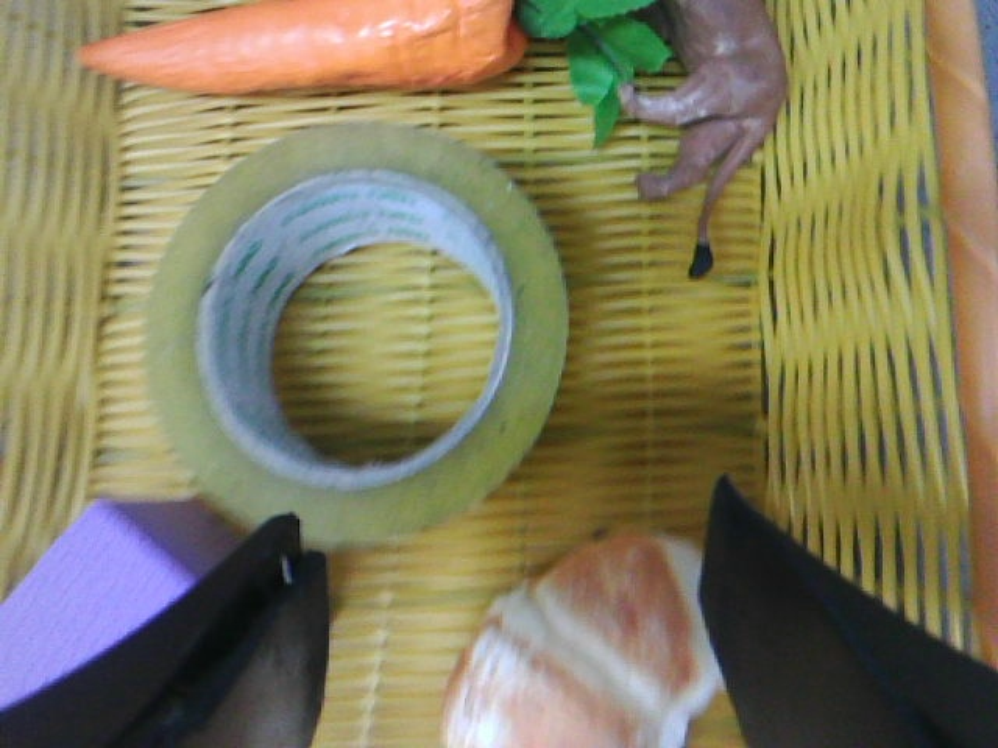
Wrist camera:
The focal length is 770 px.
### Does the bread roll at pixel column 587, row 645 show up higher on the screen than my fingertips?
no

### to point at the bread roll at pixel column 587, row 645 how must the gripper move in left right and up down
right 1.9 centimetres / down 5.9 centimetres

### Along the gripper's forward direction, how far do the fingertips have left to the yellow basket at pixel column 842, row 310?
11.2 centimetres

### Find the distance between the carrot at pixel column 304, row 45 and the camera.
23.8 centimetres

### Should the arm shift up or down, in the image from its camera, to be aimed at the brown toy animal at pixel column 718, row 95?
up

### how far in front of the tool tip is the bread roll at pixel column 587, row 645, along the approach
5.1 centimetres

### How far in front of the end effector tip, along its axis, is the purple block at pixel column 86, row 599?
4.5 centimetres

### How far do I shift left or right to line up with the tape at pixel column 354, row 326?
left 5.0 centimetres

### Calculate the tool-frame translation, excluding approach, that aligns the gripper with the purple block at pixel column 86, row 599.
left 9.5 centimetres / down 4.1 centimetres

